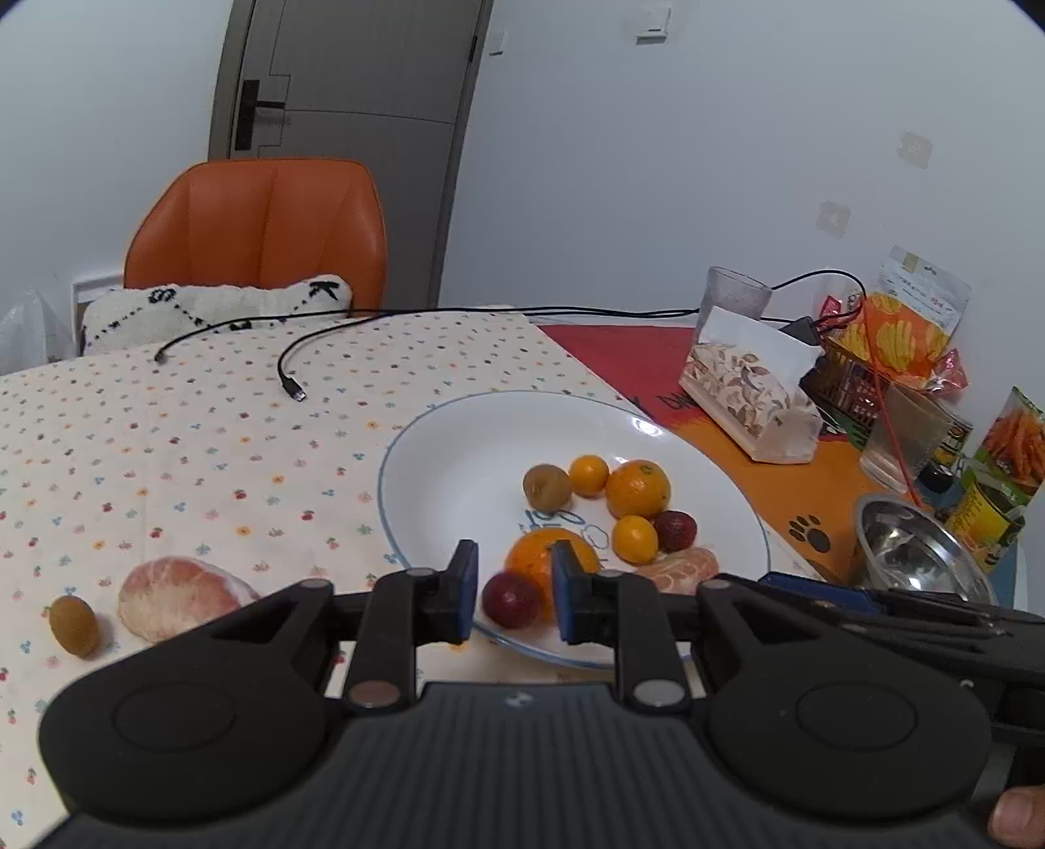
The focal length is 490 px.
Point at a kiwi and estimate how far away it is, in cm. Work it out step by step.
Location: (546, 484)
Opposite edges: (538, 465), (557, 510)
Span in the image = sqrt((557 - 538)^2 + (510 - 465)^2) = 49 px
Actual span: about 2.8 cm
Depth = focal length * actual span / span in the image = 490 * 2.8 / 49 = 28.0 cm
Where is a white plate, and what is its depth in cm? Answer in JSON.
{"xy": [455, 467], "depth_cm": 27.7}
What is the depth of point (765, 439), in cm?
37.6
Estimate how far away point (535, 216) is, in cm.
127.1
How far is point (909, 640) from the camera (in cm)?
8.0
